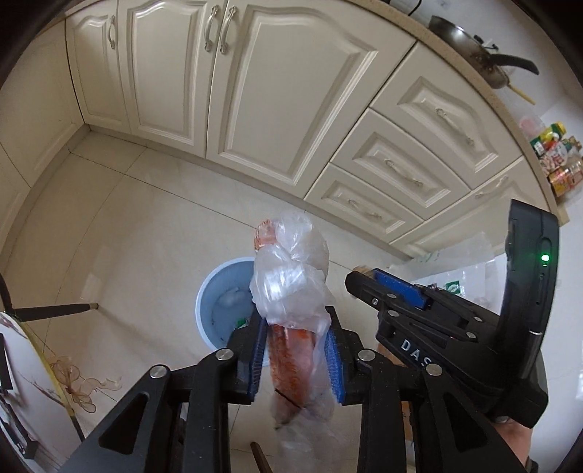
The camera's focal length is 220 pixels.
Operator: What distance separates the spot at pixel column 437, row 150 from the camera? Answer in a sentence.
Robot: The range from the camera to the spot at pixel column 437, row 150 is 47.9 cm.
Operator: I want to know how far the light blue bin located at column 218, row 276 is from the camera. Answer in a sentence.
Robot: Relative to the camera, the light blue bin located at column 218, row 276 sits at a depth of 53.0 cm.
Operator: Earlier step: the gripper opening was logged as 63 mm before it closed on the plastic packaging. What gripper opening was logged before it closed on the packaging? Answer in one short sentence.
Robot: The logged gripper opening was 63 mm.
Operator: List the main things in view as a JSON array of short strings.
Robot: ["cream cabinets", "drawers with handles", "countertop", "frying pan", "bottles", "tiled floor", "light blue round container", "clear plastic packaging", "black gripper", "hand"]
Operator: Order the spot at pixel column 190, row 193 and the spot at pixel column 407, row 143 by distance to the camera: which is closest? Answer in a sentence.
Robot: Between the spot at pixel column 190, row 193 and the spot at pixel column 407, row 143, the one that comes first in depth is the spot at pixel column 407, row 143.
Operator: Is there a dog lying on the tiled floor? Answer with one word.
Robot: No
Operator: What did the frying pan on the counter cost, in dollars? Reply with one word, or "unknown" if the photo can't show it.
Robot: Unknown
